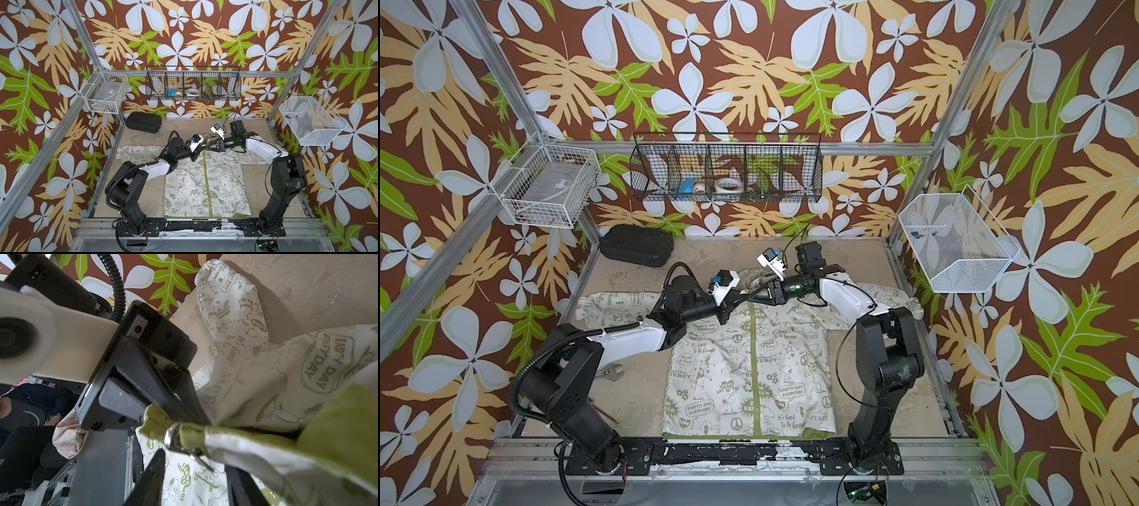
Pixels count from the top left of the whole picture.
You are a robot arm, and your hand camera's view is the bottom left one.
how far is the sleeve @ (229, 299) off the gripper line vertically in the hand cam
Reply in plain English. 3.3 centimeters up in the tool frame.
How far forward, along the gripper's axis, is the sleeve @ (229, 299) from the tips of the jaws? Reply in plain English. Around 37.2 centimeters forward.
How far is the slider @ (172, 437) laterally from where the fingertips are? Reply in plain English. Approximately 1.0 centimeters to the left.
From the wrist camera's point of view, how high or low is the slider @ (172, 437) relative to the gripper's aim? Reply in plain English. Looks like 2.4 centimeters up.
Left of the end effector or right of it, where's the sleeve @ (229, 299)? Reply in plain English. Right.
